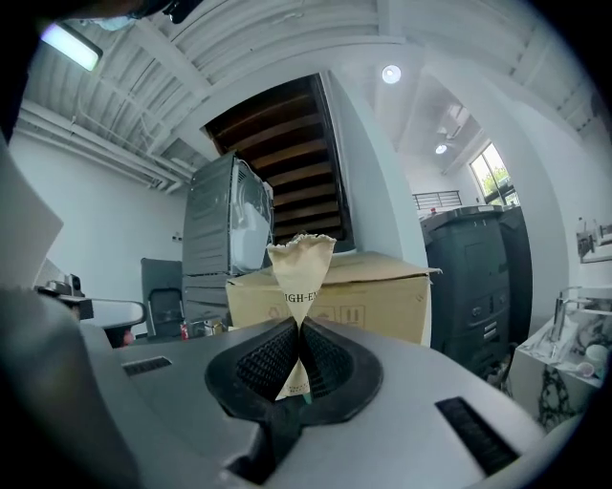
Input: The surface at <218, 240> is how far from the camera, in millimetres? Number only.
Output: 757
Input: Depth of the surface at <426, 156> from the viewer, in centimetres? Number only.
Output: 272.9
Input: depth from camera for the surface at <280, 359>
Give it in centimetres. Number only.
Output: 8.0
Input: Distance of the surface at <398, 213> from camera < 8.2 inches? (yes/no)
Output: no
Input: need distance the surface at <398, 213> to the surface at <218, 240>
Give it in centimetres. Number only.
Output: 89.8
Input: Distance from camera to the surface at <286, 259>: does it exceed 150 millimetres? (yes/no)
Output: no
